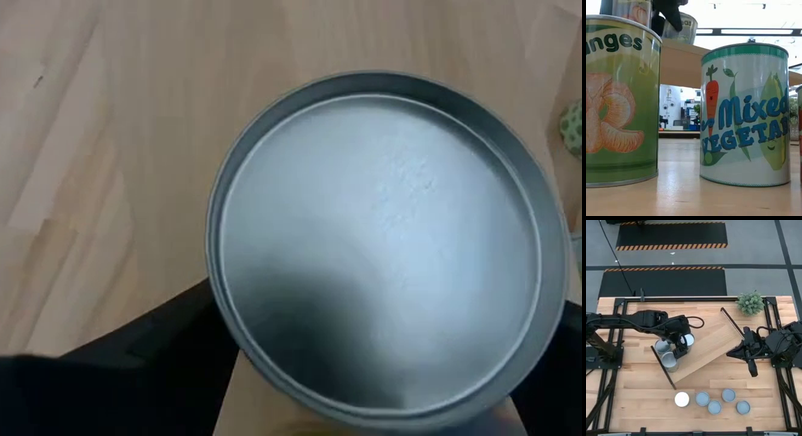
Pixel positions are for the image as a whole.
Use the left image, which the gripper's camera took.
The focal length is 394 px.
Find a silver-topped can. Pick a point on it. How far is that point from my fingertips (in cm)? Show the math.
Where the fingertips would meet: pixel (370, 290), depth ≈ 11.0 cm
Silver-topped can: pixel (386, 247), depth ≈ 8.1 cm
Forward = object depth - fingertip depth = 8.1 - 11.0 = -2.9 cm
Right of the fingertips ≈ 0.1 cm
Down from the fingertips ≈ -1.4 cm
Distance = sqrt(forward^2 + right^2 + down^2) = sqrt((-2.9)^2 + 0.1^2 + (-1.4)^2) = 3.2 cm
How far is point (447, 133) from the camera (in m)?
0.086
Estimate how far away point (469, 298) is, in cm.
7.7
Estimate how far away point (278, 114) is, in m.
0.085
